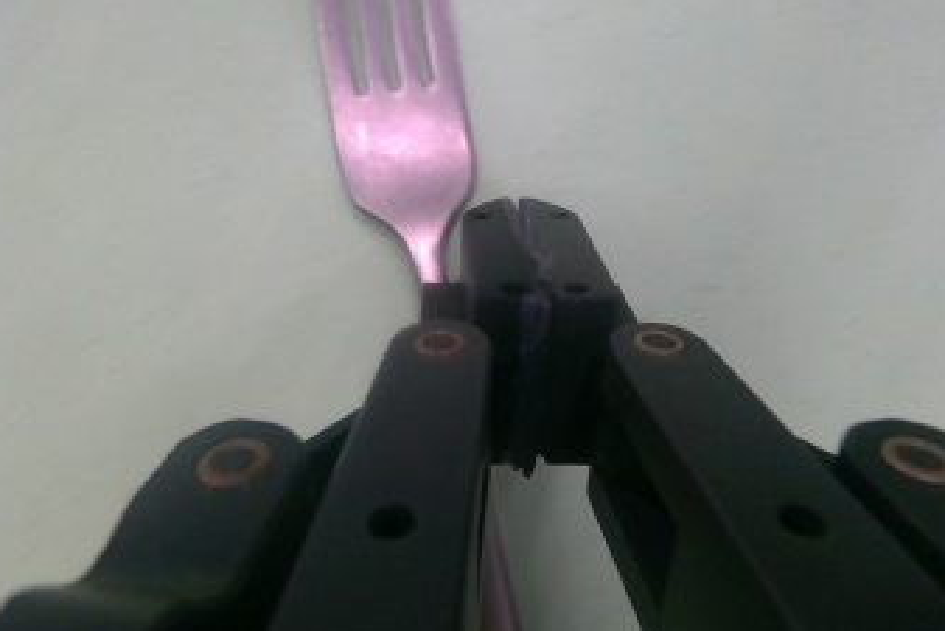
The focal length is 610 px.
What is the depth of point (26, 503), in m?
0.101
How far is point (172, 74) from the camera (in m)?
0.104
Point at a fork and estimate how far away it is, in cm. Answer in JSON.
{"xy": [385, 18], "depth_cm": 10.9}
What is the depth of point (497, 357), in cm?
8.6
